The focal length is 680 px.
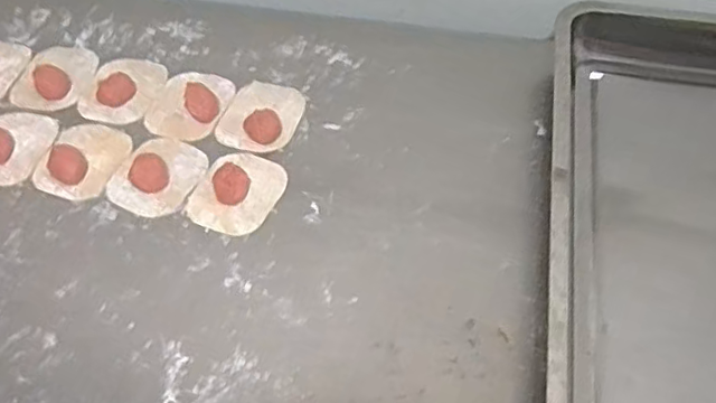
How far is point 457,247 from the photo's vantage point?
22.85 inches

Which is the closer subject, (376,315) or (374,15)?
(376,315)

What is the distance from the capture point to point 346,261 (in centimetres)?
57.7

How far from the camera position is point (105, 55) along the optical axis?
0.707 meters

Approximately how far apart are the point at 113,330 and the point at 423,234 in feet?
0.873

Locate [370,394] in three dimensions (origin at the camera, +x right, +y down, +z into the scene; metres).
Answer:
(0.010, 0.145, 0.515)

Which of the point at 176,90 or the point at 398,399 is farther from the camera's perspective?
the point at 176,90

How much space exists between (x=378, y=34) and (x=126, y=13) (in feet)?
0.892

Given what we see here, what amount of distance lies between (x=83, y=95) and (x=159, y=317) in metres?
0.257

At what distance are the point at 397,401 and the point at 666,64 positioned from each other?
44.5 centimetres

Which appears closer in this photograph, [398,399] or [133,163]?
[398,399]

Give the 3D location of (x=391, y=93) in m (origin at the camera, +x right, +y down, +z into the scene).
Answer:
(0.033, -0.107, 0.675)

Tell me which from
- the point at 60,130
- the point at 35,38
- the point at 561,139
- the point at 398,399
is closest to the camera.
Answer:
the point at 398,399

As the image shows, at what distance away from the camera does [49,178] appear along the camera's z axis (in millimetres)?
622

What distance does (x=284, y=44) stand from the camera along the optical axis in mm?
714

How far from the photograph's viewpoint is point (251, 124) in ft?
2.130

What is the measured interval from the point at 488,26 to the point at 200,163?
14.11 inches

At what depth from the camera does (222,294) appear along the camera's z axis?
1.847ft

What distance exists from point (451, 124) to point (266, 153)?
0.177 metres

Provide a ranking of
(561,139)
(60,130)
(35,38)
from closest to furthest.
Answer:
(561,139) < (60,130) < (35,38)

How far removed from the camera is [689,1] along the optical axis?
0.692m

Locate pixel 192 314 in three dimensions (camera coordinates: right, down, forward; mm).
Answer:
(-134, 91, 554)

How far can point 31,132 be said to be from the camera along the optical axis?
0.652 m
